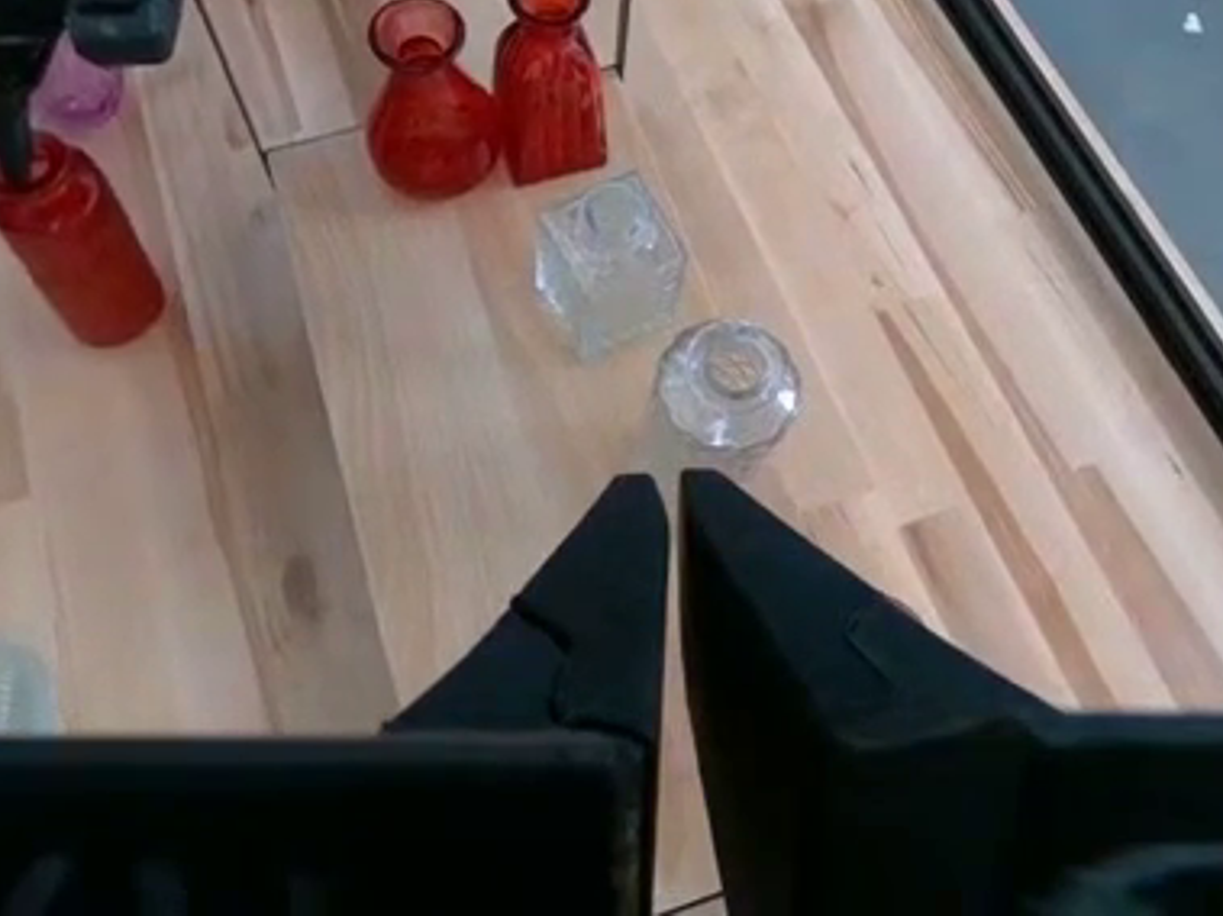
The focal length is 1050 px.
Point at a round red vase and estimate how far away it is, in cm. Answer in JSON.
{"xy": [66, 224], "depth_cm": 47.1}
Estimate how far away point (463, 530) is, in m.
0.477
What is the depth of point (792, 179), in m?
0.613
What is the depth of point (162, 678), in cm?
48.9
